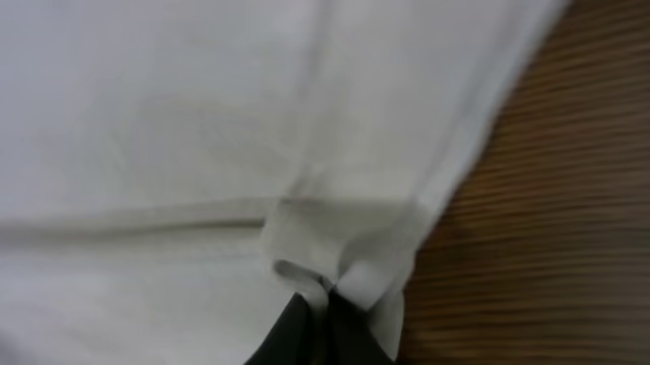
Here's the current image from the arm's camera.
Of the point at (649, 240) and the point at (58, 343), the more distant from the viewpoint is the point at (58, 343).
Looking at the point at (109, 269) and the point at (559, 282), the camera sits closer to the point at (559, 282).
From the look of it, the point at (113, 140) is 106 millimeters from the camera.
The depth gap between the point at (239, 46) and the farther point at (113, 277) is 26 millimeters.
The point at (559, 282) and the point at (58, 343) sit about 175 millimeters from each other.
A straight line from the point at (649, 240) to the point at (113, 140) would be 149 millimeters long.
